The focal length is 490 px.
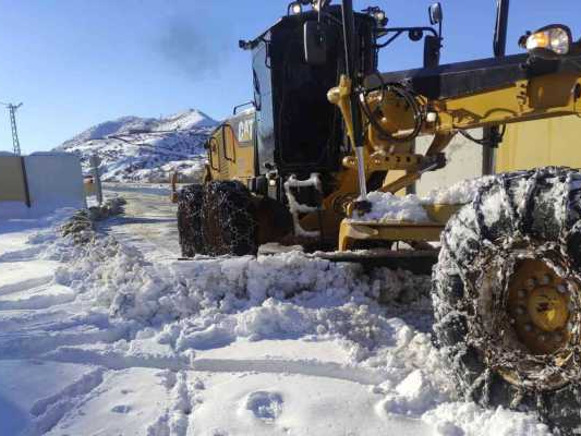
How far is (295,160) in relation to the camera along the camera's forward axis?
5634 millimetres

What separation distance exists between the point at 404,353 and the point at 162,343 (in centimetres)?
149

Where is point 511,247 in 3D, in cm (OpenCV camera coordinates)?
(91, 12, 201)

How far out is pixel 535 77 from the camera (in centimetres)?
250

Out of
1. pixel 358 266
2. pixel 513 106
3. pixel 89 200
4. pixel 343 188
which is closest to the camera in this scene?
pixel 513 106

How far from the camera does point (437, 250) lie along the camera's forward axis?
162 inches

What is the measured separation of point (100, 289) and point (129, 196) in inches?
821

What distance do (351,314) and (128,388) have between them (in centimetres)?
155

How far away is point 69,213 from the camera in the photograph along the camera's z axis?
13910 mm

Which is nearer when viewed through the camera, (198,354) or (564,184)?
(564,184)

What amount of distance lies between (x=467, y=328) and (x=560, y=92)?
126 centimetres

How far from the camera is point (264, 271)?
384 cm

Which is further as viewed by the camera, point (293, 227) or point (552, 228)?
point (293, 227)

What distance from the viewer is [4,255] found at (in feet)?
24.0

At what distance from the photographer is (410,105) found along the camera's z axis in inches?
138

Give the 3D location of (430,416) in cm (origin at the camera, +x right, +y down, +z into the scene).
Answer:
(61, 86, 212)

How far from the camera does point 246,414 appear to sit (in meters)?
2.24

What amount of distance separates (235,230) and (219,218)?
1.20ft

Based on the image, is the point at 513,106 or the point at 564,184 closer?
the point at 564,184

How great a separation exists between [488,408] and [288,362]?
1.12 metres

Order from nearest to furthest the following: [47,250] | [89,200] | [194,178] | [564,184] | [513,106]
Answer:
[564,184] < [513,106] < [47,250] < [89,200] < [194,178]

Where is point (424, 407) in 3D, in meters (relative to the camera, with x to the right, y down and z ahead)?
(0.61, 0.86, 2.22)

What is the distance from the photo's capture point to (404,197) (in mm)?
3567
